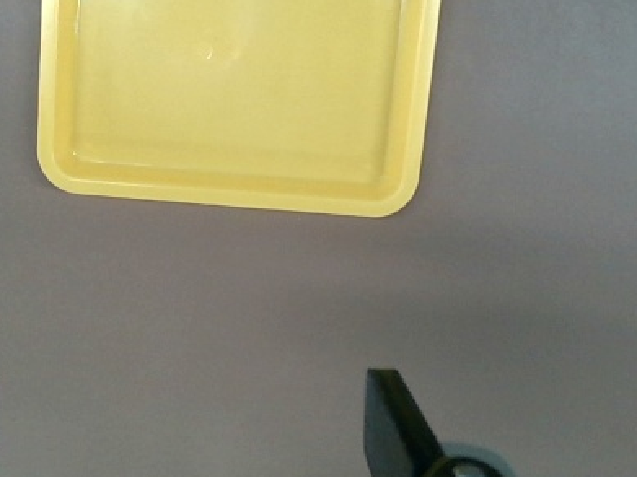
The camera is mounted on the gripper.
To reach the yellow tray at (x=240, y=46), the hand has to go right.
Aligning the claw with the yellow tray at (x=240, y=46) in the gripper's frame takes 2.6 centimetres to the right and 10.7 centimetres up.
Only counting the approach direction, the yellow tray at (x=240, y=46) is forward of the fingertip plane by 41.3 centimetres.
